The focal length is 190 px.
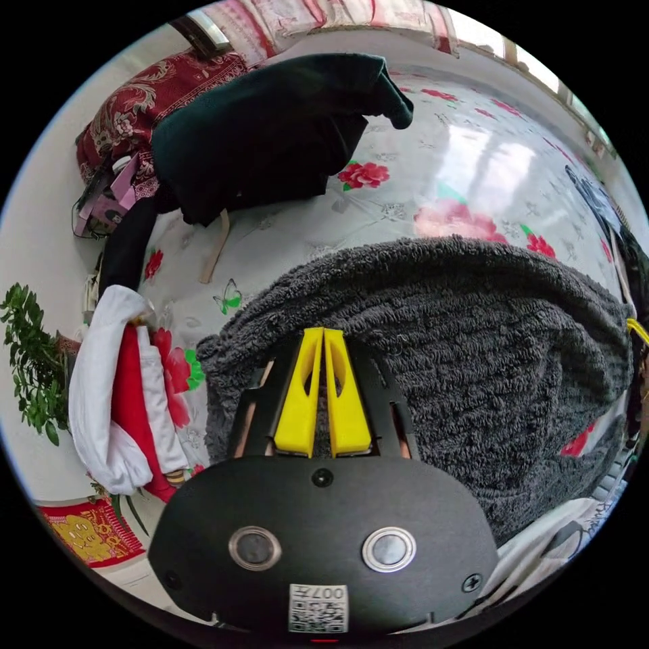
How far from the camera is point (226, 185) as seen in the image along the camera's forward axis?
0.236 m

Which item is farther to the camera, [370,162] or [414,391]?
[370,162]

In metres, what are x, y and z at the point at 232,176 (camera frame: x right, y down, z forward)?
(-0.154, -0.245, 0.221)

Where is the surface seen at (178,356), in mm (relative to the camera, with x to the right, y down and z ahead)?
(-306, 56, 315)

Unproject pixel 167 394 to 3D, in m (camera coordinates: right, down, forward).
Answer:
(-0.349, 0.142, 0.310)

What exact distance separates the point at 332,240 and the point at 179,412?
17.61 inches

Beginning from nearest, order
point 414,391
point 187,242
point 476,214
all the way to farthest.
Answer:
point 414,391 < point 476,214 < point 187,242

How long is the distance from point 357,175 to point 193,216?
0.330m

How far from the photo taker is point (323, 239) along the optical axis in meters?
0.288

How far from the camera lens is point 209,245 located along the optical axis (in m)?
0.343

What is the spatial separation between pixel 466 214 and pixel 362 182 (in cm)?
20.4

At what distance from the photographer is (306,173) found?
256 mm

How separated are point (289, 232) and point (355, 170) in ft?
0.646

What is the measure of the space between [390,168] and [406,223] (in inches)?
6.17

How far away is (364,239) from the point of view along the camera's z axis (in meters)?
0.275

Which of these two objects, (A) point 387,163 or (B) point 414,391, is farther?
(A) point 387,163

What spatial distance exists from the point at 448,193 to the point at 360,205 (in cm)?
18.2

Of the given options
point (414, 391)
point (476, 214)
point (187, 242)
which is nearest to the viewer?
point (414, 391)

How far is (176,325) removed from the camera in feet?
1.077

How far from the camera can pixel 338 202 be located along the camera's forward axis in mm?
296

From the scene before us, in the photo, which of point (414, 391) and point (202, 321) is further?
point (202, 321)

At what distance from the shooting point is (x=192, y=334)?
31.4 cm

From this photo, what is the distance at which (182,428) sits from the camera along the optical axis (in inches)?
11.56
